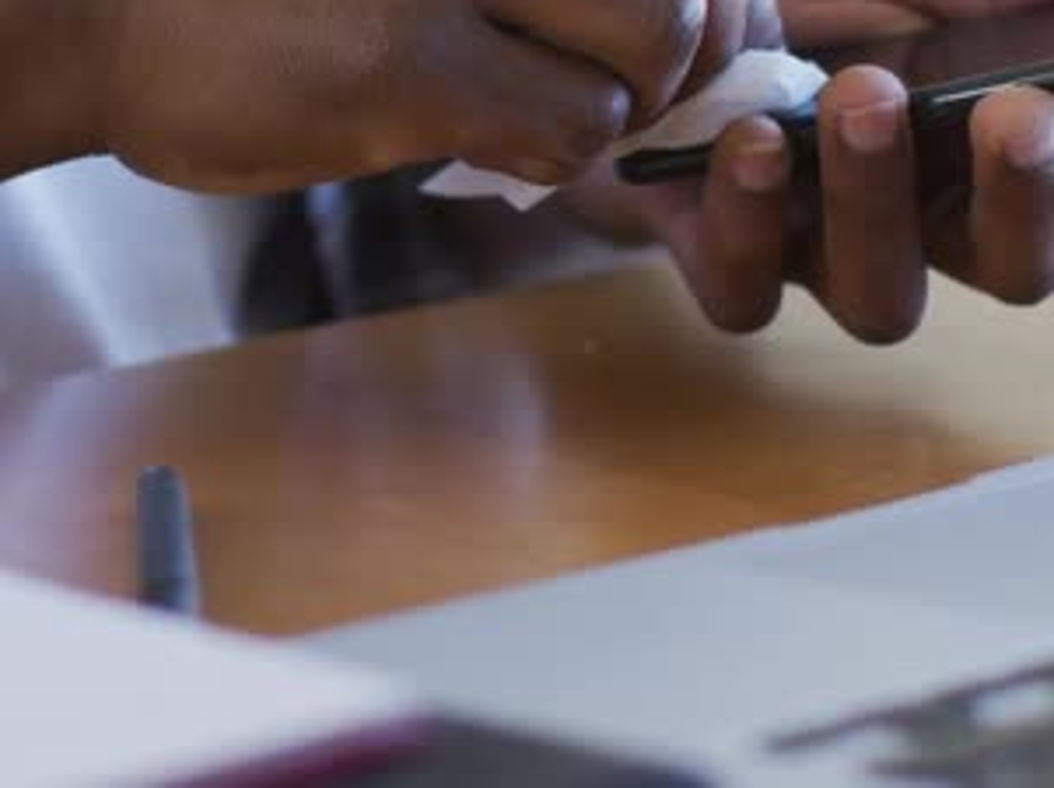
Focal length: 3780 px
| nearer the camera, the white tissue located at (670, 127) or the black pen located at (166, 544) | the black pen |
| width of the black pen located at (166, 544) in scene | 0.009 m |
